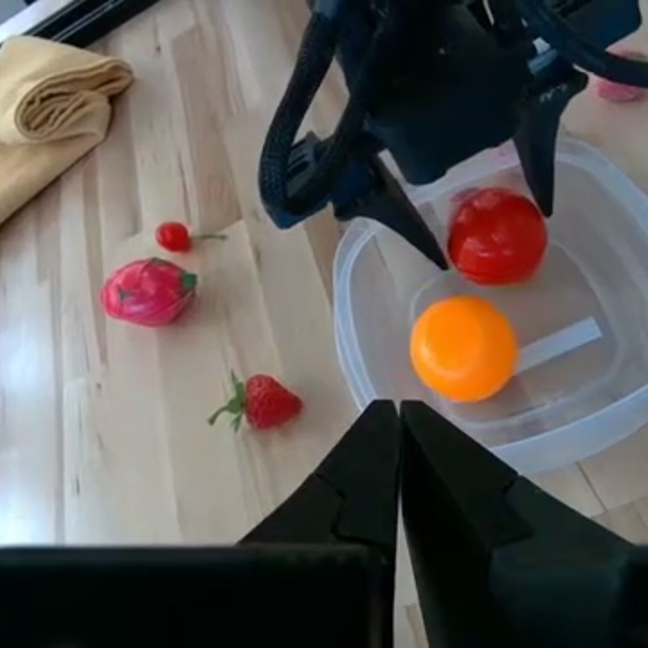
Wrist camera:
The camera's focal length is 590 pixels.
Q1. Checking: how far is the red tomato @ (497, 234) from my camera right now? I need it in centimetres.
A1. 30.2

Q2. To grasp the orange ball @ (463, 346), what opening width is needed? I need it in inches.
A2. 2.1

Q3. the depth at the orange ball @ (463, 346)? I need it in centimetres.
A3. 28.2

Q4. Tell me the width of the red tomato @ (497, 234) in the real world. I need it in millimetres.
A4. 51

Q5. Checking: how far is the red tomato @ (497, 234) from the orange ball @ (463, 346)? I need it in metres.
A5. 0.064

